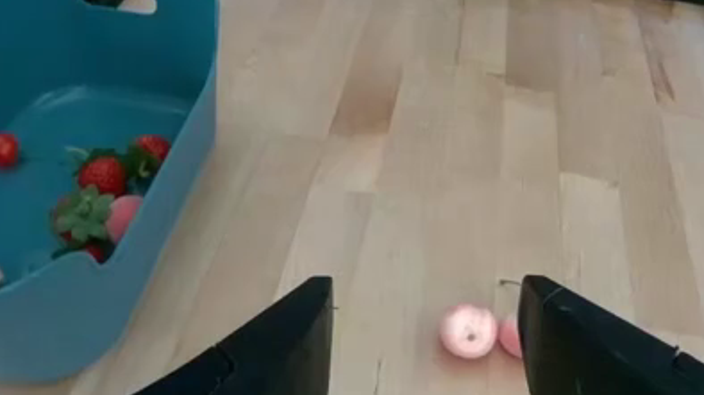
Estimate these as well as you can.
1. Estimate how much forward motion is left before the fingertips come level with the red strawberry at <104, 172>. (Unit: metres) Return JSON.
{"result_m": 0.274}
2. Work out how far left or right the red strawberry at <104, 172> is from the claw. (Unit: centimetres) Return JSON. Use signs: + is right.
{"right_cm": -19.4}
